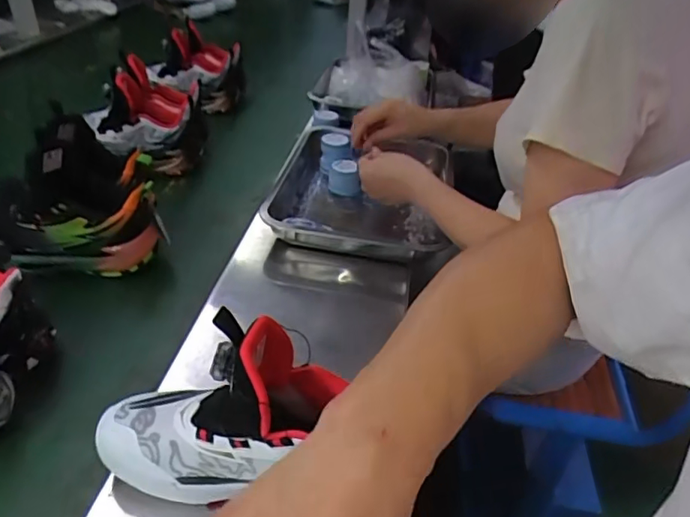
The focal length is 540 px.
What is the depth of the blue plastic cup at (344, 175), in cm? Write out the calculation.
Edges: (344, 159), (344, 196)
True size ≈ 6.0 cm
Apparent size = 196 − 159 = 37 px
Depth = focal length × true size ÷ apparent size = 540 × 6.0 ÷ 37 = 87.6 cm
